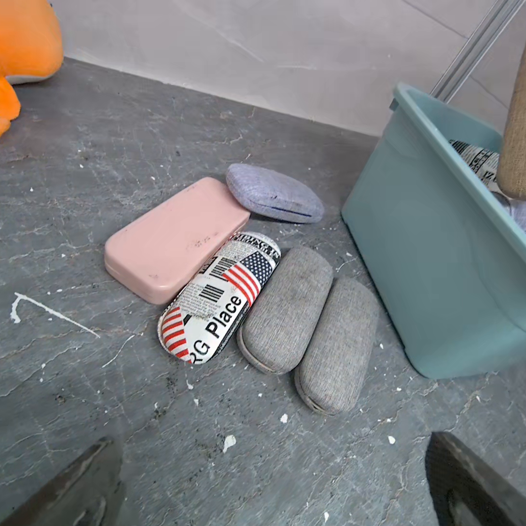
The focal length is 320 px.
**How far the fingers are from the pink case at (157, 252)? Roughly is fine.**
9 inches

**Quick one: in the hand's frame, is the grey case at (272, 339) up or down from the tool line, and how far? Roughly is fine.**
down: 3 inches

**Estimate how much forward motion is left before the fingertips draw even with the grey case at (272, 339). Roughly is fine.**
6 inches

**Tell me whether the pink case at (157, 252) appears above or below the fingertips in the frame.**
above

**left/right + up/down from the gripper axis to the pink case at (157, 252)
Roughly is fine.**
left: 4 inches and down: 1 inch

